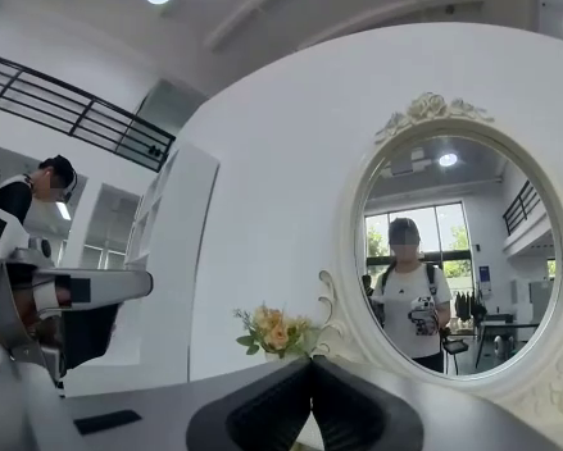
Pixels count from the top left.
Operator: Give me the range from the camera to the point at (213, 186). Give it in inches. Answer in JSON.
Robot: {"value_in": 45.0}
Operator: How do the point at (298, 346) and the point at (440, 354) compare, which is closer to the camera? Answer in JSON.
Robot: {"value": "point at (440, 354)"}
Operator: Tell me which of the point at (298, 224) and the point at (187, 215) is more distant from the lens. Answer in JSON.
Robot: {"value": "point at (187, 215)"}
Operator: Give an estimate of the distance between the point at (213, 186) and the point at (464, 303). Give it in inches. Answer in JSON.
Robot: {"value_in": 48.0}
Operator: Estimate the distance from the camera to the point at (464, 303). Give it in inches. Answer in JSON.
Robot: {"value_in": 9.8}
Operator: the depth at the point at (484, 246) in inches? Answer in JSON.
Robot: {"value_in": 10.3}
